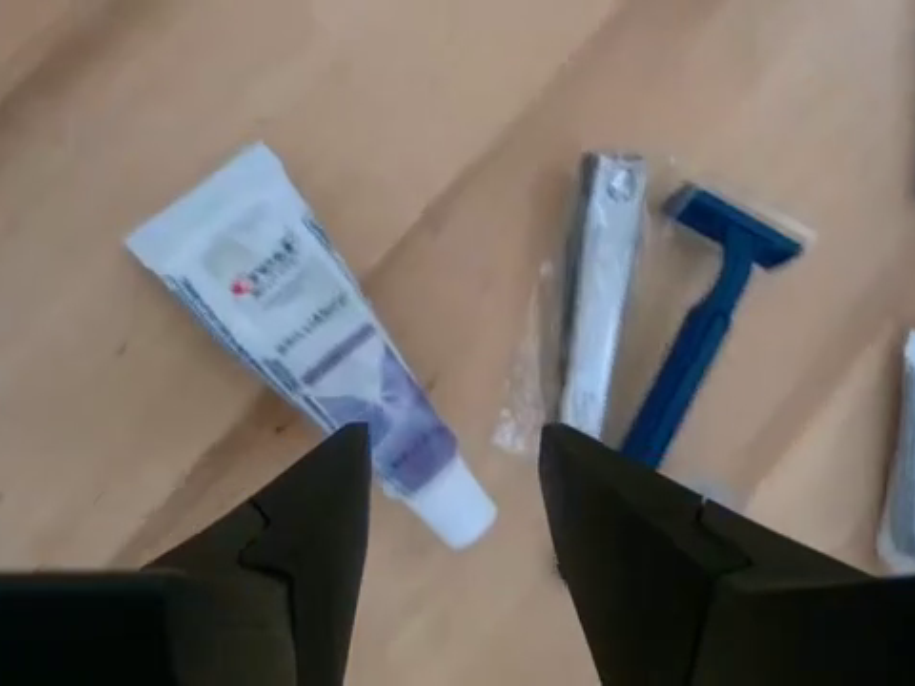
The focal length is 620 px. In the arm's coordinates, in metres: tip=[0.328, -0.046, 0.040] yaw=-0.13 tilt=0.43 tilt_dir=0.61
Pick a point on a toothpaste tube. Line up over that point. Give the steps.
Toothpaste tube: at (304, 334)
Going straight down, the gripper lands at: (409, 427)
Error right in the picture ≈ -0.022 m
Error up in the picture ≈ 0.020 m
Picture right, in the arm's axes = (cos(yaw), sin(yaw)) = (cos(-0.13), sin(-0.13)) = (0.992, -0.130)
Picture up, in the arm's axes = (-sin(yaw), cos(yaw)) = (0.130, 0.992)
Move = error right × picture right + error up × picture up = -0.022 × (0.992, -0.130) + 0.020 × (0.130, 0.992) = (-0.019, 0.023) m
Goal = tip + move = (0.328, -0.046) + (-0.019, 0.023) = (0.309, -0.023) m
Length of the move = √((-0.019)² + 0.023²) = 0.030 m
Lined up to begin with (within 0.02 m)? 0.030 ≥ 0.02, so no
